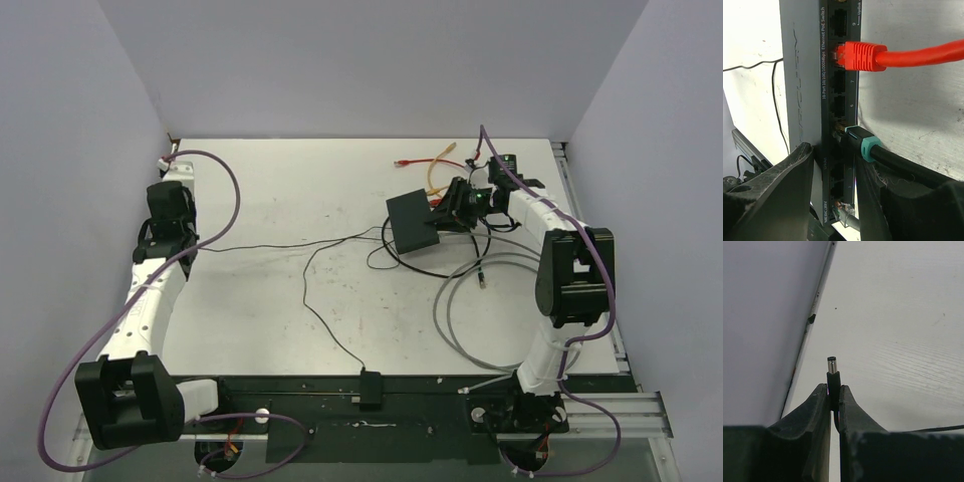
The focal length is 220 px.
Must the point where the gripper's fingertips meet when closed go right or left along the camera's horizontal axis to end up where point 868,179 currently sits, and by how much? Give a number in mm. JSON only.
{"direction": "right", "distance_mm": 17}

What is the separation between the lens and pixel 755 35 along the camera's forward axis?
0.406m

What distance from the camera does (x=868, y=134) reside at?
11.1cm

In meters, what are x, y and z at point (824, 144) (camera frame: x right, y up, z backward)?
(-0.011, -0.014, -0.128)

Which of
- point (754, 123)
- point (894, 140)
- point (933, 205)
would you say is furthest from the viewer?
point (754, 123)

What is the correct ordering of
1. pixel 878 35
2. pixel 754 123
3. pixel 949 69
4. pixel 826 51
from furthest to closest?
pixel 754 123 > pixel 878 35 > pixel 949 69 > pixel 826 51

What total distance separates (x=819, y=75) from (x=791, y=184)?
59mm

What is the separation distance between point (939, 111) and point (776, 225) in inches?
6.69

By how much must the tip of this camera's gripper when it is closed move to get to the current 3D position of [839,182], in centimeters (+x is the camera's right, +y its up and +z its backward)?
(0.4, -2.1, 1.0)

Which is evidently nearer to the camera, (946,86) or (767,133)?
(946,86)

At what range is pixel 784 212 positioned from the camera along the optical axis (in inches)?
2.80

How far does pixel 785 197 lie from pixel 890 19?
0.587ft

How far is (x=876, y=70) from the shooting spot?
95 mm

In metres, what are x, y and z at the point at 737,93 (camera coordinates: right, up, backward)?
(-0.309, 0.080, -0.626)

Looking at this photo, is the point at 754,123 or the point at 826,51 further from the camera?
the point at 754,123

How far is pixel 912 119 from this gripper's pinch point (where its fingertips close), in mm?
101

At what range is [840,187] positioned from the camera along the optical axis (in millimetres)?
141

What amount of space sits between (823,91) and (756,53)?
375 mm

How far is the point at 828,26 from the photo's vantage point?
11.0 centimetres

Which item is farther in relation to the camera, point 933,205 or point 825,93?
point 825,93

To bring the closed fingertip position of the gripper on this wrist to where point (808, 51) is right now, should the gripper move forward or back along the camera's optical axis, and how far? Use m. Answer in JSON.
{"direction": "back", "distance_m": 0.026}

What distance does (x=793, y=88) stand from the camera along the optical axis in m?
0.154

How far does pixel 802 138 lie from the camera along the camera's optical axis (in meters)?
0.156

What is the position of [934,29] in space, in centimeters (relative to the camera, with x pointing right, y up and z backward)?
(7.1, 7.1, -17.0)

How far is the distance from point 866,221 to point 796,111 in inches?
3.51

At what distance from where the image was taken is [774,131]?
0.511 meters

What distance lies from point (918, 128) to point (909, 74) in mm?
53
